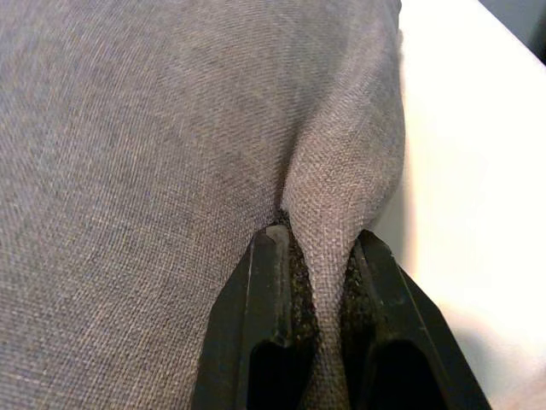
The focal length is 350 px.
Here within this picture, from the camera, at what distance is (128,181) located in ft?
0.29

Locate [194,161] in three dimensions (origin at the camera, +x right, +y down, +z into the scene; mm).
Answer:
(-22, -11, 97)

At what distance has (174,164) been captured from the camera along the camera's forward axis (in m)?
0.10

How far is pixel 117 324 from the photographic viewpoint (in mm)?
75

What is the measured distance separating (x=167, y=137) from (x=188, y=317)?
4.8 centimetres

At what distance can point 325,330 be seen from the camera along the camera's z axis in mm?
68

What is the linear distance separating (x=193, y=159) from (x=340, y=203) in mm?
43

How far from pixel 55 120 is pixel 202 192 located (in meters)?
0.04

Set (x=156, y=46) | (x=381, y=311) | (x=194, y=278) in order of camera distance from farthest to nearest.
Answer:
1. (x=156, y=46)
2. (x=194, y=278)
3. (x=381, y=311)

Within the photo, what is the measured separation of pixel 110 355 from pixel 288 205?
52 mm

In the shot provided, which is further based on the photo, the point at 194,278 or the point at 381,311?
the point at 194,278

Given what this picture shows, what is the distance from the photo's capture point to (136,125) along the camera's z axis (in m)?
0.10

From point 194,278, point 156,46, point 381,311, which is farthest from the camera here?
point 156,46

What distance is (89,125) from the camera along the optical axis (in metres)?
0.09

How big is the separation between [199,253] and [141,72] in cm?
5.7

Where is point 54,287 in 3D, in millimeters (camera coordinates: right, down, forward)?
(-47, 19, 75)

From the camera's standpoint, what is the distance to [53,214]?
0.08 meters

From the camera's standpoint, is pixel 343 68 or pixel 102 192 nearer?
pixel 102 192

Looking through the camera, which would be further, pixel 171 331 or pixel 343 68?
pixel 343 68

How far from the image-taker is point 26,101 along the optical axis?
0.09m

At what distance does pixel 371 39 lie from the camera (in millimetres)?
132

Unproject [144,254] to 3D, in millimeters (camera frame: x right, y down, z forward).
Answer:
(-31, 13, 83)

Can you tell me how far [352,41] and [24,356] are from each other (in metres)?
0.13
